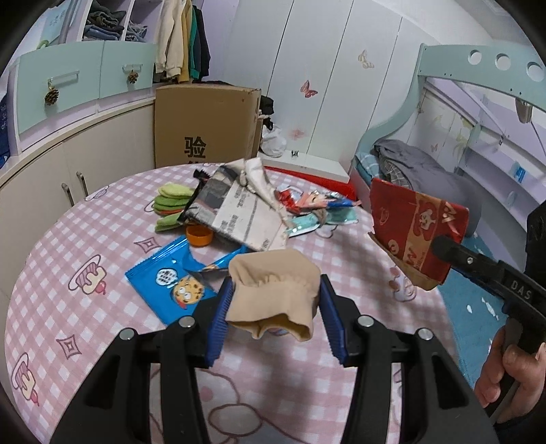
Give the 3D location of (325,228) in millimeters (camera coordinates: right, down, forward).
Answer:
(71, 0, 291)

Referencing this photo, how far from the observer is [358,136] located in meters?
1.45

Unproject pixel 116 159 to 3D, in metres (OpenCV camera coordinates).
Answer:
(-0.594, -0.258, 0.595)

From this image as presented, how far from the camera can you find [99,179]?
518 millimetres

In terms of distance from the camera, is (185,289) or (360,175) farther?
(360,175)

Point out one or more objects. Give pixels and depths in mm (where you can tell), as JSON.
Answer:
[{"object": "orange cap", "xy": [199, 235], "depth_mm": 214}, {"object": "cardboard box", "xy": [204, 126], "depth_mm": 775}, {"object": "bed", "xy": [426, 178], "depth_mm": 989}, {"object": "pink checked table", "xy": [85, 307]}, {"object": "folded newspaper", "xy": [238, 212], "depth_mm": 224}, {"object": "blue snack wrapper", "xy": [163, 277], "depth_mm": 158}]

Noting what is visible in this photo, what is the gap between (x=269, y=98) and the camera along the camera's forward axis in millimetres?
1213

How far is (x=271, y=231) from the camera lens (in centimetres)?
23.1

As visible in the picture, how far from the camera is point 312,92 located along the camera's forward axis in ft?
4.13

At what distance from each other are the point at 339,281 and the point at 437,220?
12.3 cm

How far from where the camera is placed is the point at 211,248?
220 millimetres

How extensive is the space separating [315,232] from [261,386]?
0.20 metres

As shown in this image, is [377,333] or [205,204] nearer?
[377,333]

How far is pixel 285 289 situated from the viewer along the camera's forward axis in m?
0.10

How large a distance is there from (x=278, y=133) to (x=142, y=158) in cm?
87.0

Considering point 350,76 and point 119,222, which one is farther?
point 350,76

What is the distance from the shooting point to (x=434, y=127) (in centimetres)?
127.1

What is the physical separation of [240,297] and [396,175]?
1.27m
